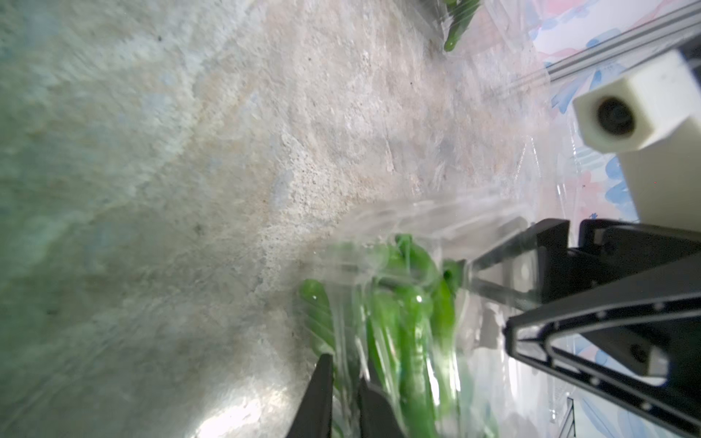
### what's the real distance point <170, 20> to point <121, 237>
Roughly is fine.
Around 8 centimeters

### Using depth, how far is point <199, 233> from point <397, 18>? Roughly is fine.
Around 21 centimeters

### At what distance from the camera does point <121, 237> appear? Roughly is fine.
Around 8 centimeters

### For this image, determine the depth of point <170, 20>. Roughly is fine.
Around 9 centimeters

